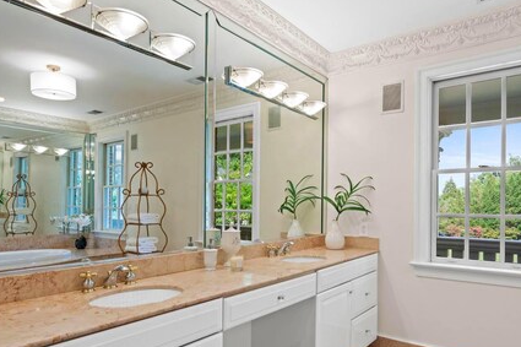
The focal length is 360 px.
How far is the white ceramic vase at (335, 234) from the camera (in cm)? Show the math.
Opposite edges: (334, 219), (334, 250)
Physical size ~ 26.3 cm
Apparent size = 250 - 219 = 31 px
Distance = focal length * physical size / apparent size = 360 * 26.3 / 31 = 305.4 cm
